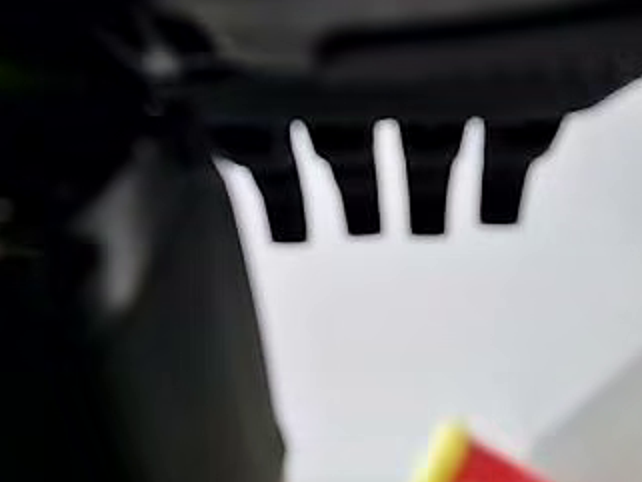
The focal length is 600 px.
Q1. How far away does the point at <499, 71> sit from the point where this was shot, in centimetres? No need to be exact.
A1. Estimated at 6 cm.

